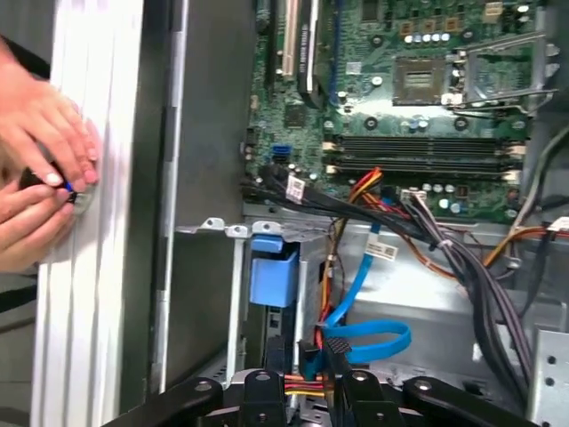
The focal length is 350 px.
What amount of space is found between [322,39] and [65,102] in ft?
1.046

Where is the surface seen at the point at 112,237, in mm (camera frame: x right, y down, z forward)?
(-207, 25, 427)

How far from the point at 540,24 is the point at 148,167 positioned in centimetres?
32.0

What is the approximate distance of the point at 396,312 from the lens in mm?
330

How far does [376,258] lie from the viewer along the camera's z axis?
13.24 inches

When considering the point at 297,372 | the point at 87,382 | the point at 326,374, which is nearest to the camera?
the point at 326,374

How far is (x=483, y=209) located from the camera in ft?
0.965

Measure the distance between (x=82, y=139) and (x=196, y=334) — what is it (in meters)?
0.284

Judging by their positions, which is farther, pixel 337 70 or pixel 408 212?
pixel 337 70

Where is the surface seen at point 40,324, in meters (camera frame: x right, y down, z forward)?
(-0.321, 0.142, 0.463)

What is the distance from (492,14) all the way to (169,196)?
0.964 ft

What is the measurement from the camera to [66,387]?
0.450m

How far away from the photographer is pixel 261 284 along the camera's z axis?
202mm

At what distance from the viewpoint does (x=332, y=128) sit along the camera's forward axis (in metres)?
0.330

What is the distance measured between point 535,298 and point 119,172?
1.390ft

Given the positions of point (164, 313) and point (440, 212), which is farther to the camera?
point (440, 212)

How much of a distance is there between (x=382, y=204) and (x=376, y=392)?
0.603 feet

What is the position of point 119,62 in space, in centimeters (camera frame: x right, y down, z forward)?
(-19.7, -18.7, 42.2)

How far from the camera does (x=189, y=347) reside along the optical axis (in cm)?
26.7

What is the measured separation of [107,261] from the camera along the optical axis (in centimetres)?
42.9

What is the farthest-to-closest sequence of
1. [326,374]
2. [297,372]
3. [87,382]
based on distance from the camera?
[87,382], [297,372], [326,374]

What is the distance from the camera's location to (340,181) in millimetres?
326

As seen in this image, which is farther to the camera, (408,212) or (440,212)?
(440,212)
